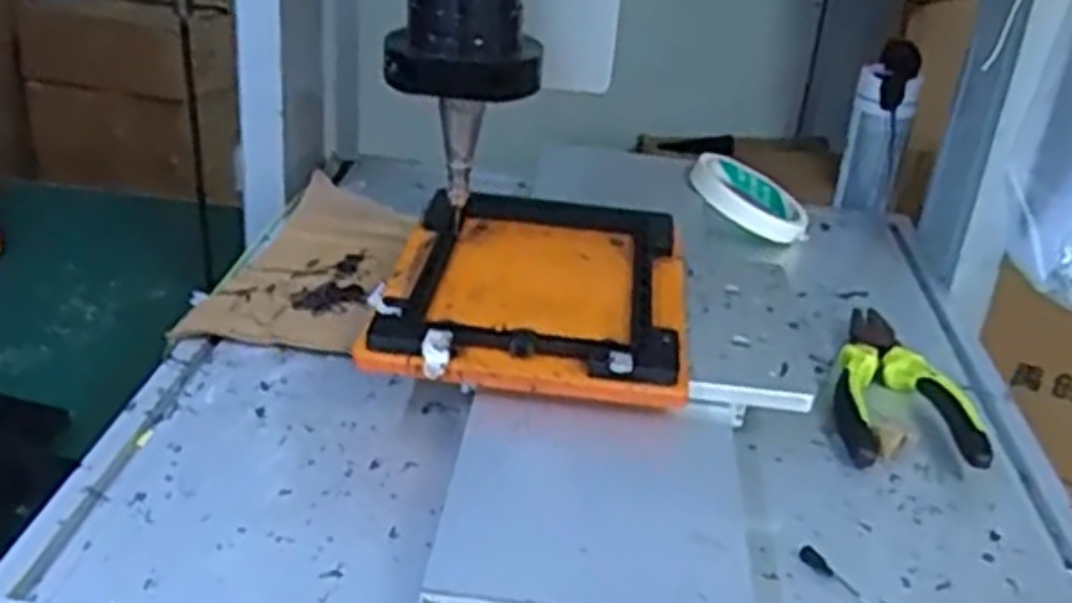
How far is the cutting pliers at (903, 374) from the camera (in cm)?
57.5
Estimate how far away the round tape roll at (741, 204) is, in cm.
78.2
